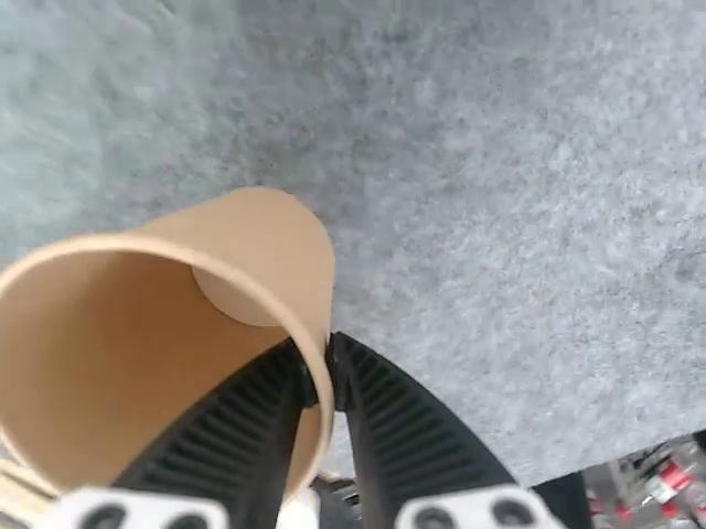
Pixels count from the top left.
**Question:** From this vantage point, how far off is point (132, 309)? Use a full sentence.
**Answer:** The depth of point (132, 309) is 168 mm.

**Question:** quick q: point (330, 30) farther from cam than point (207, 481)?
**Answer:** Yes

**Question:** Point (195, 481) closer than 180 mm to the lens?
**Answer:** Yes

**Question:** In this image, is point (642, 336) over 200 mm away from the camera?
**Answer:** Yes

